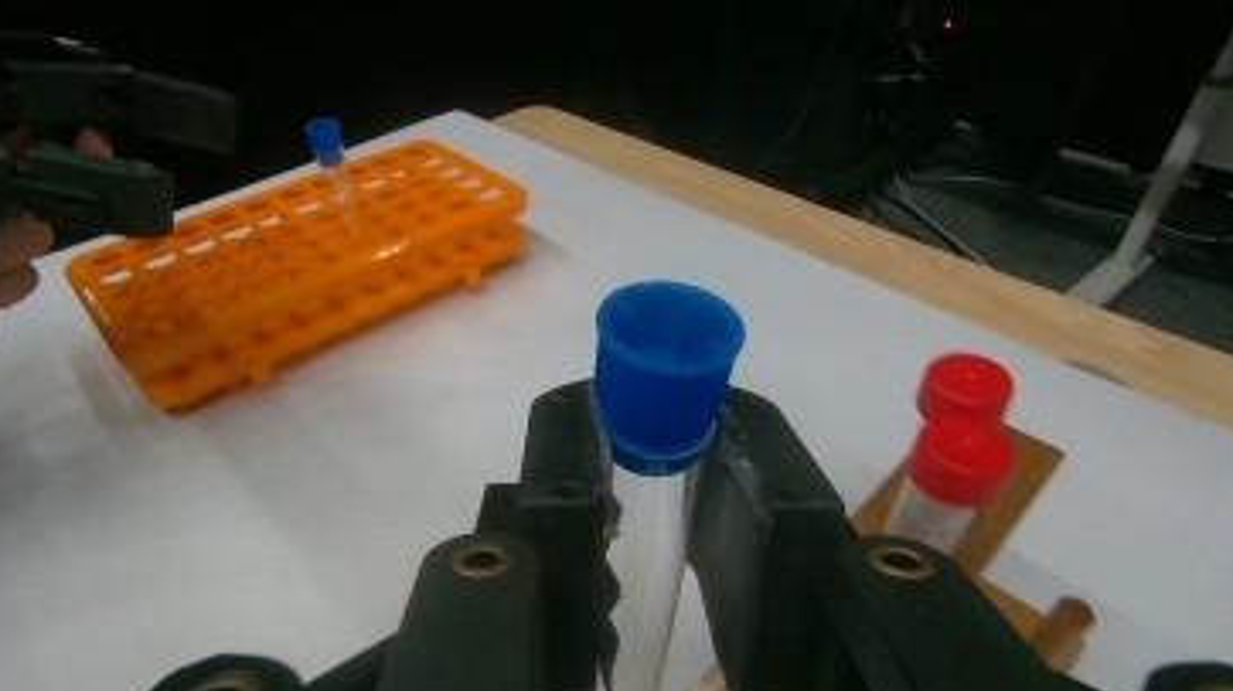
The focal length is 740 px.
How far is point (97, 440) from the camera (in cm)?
37.2
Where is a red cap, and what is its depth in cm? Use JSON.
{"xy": [965, 451], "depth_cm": 16.3}
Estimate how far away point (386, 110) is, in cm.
123.7
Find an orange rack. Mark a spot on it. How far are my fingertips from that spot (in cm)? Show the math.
Where the fingertips would meet: pixel (632, 450), depth ≈ 11.2 cm
Orange rack: pixel (270, 277), depth ≈ 39.4 cm
Forward = object depth − fingertip depth = 39.4 − 11.2 = 28.2 cm
Right of the fingertips ≈ -17.1 cm
Down from the fingertips ≈ -7.6 cm
Distance = √(forward² + right² + down²) = √(28.2² + (-17.1)² + (-7.6)²) = 33.8 cm
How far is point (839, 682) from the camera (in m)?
0.070
